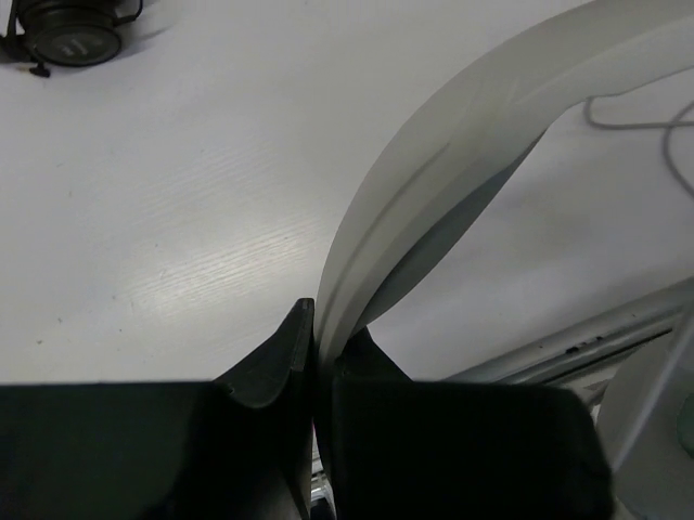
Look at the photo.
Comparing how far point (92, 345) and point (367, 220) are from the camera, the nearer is point (367, 220).
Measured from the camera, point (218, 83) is 36.5 centimeters away.
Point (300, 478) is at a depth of 8.1 centimeters.
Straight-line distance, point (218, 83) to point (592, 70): 35.4 centimeters.
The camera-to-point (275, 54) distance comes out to 36.6 centimeters.
